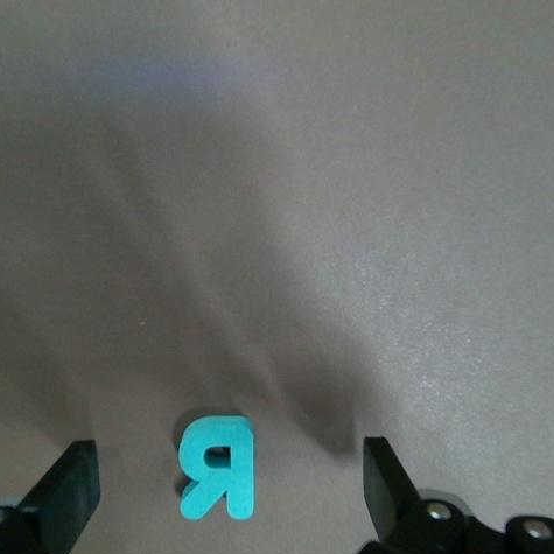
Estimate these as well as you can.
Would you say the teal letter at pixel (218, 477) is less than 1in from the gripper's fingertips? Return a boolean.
True
